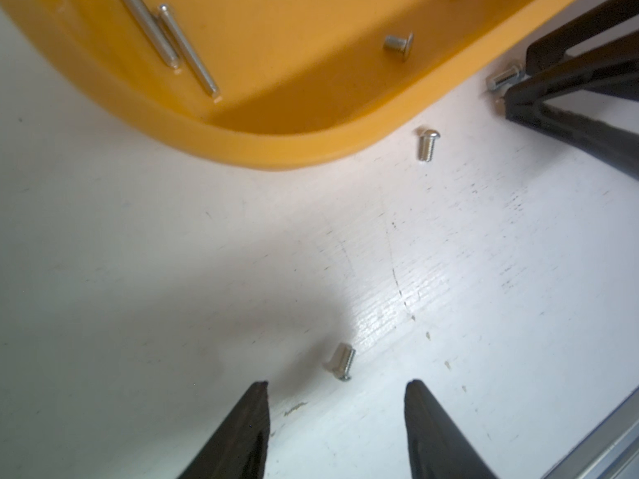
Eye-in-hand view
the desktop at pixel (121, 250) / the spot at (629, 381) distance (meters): 0.28
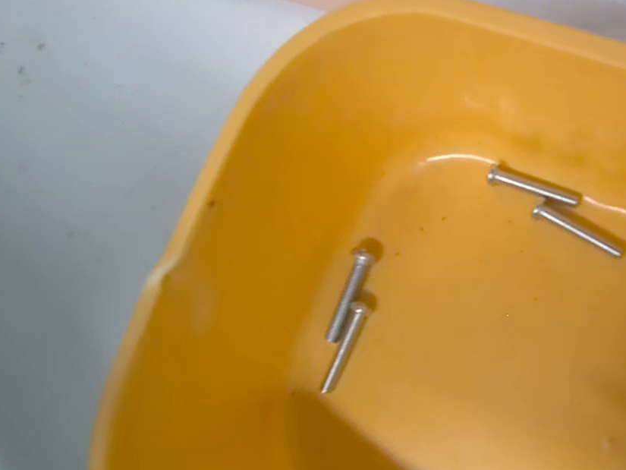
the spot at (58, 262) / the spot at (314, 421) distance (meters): 0.14
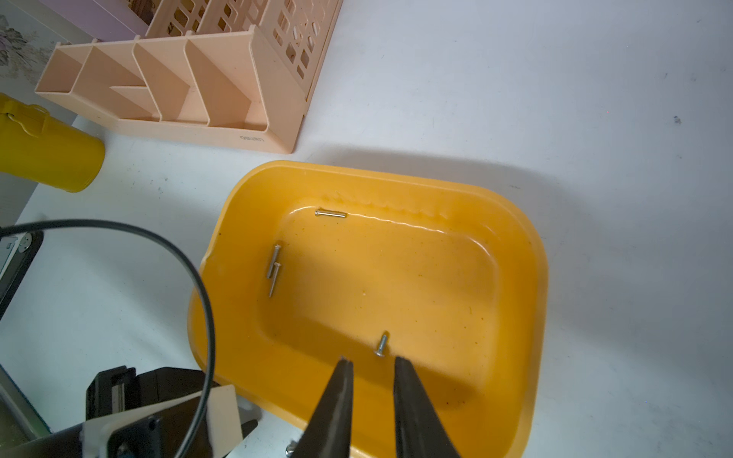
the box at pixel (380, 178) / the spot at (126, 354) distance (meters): 0.35
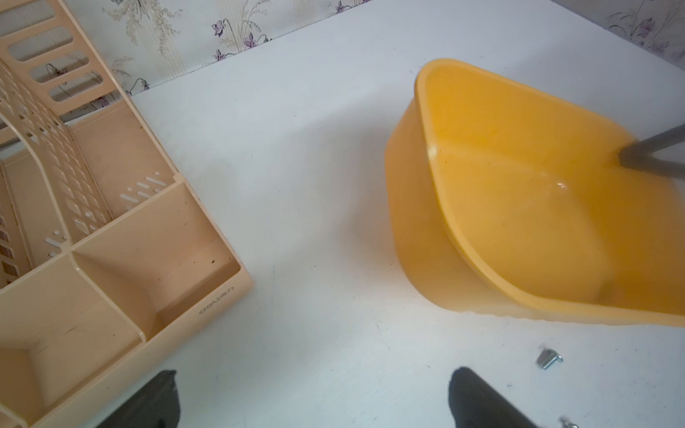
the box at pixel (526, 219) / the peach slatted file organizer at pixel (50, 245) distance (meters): 0.48
